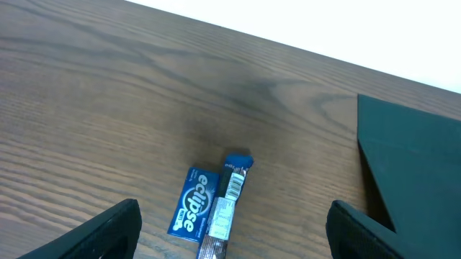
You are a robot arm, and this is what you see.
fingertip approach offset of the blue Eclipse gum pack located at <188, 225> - 4 in.
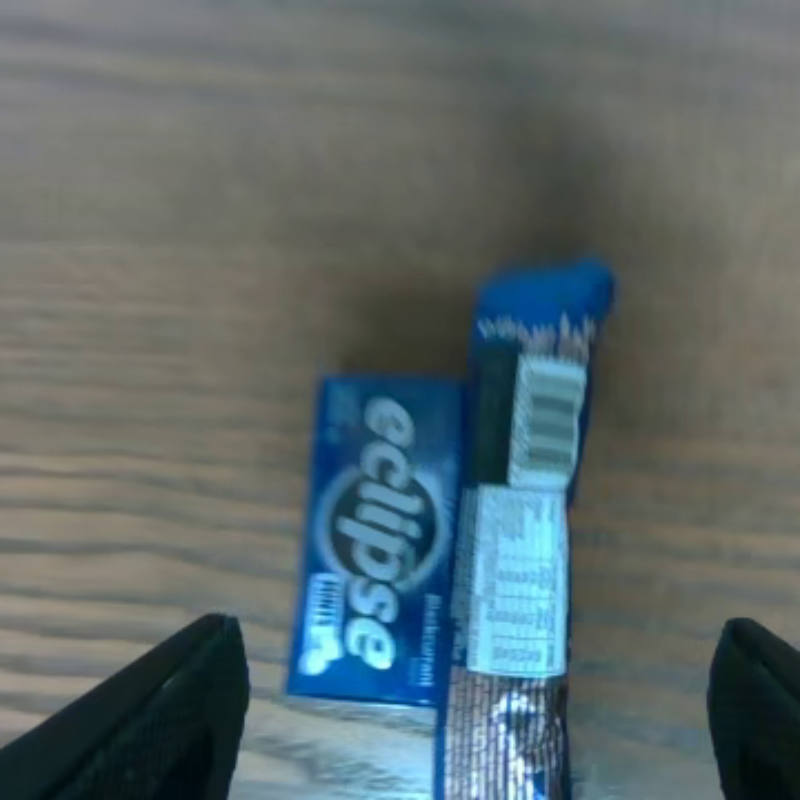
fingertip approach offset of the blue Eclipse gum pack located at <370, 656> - 2 in.
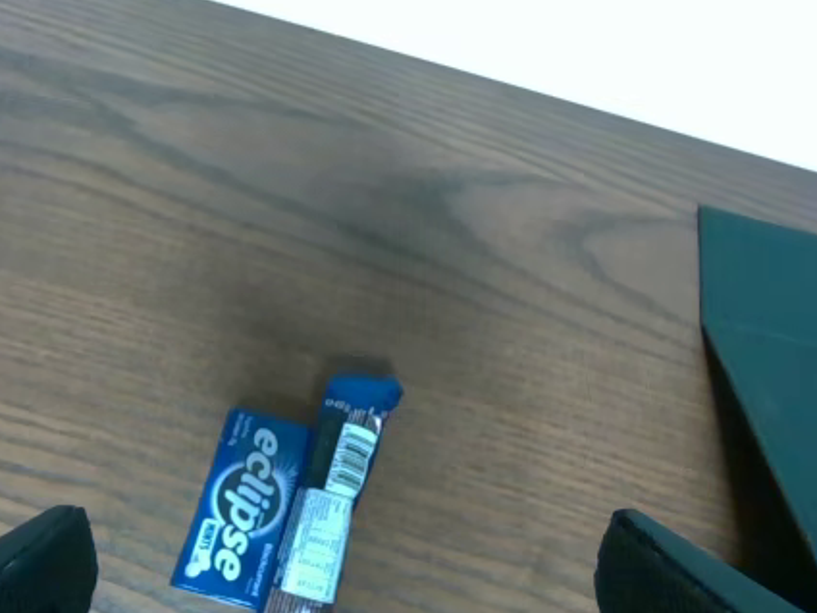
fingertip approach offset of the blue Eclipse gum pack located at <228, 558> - 4 in.
